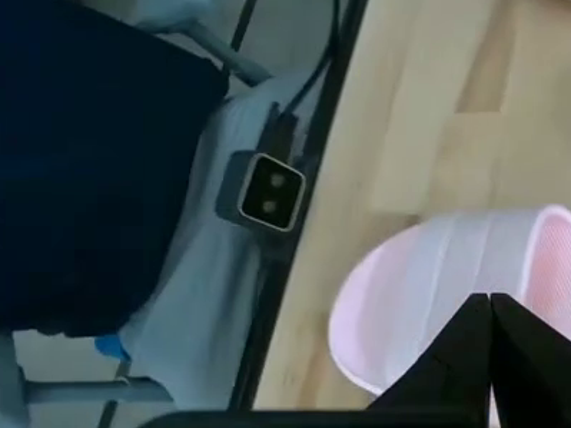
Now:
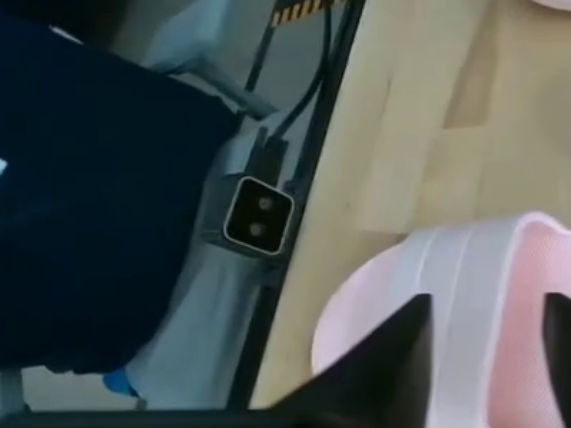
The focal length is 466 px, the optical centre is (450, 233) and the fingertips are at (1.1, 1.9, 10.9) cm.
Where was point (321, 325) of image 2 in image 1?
[338, 303]
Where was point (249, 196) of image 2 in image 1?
[263, 174]
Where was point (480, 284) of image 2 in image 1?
[502, 272]
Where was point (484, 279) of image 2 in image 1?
[506, 268]
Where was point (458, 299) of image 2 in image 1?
[480, 285]
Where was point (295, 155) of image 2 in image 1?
[304, 130]
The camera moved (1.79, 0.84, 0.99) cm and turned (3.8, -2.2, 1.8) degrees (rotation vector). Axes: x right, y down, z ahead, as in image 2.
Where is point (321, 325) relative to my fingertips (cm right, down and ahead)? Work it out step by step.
In image 1: (338, 303)
Lens distortion: small
Without the rotation = (338, 303) rotated by (-3.8, 2.2, -1.8) degrees = (358, 337)
Disparity in x = 358 - 321 = 37 px
Pixels from centre = 358 - 450 = -92 px
Depth = (focal length * move right - pixels from centre * move ahead) / disparity = (466 * 1.79 - (-92) * 0.99) / 37 = (834.14 - (-91.08)) / 37 = 925.22 / 37 = 25.0 cm
Right of the camera = (x - centre x) * depth / focal length = (321 - 450) * 25.0 / 466 = -6.9 cm
Down from the camera = (y - centre y) * depth / focal length = (325 - 233) * 25.0 / 466 = 4.9 cm
Offset = (right, down, depth) - fingertips = (-6.9, 4.9, 25.0) - (1.1, 1.9, 10.9) = (-8.0, 3.0, 14.1) cm
Between the fingers? no
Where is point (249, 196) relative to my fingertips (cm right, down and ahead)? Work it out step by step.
In image 1: (263, 174)
Lens distortion: small
Without the rotation = (263, 174) rotated by (-3.8, 2.2, -1.8) degrees = (283, 211)
Disparity in x = 283 - 249 = 34 px
Pixels from centre = 283 - 450 = -167 px
Depth = (focal length * move right - pixels from centre * move ahead) / disparity = (466 * 1.79 - (-167) * 0.99) / 34 = (834.14 - (-165.33)) / 34 = 999.47 / 34 = 29.4 cm
Right of the camera = (x - centre x) * depth / focal length = (249 - 450) * 29.4 / 466 = -12.7 cm
Down from the camera = (y - centre y) * depth / focal length = (196 - 233) * 29.4 / 466 = -2.3 cm
Offset = (right, down, depth) - fingertips = (-12.7, -2.3, 29.4) - (1.1, 1.9, 10.9) = (-13.8, -4.2, 18.5) cm
Between the fingers? no
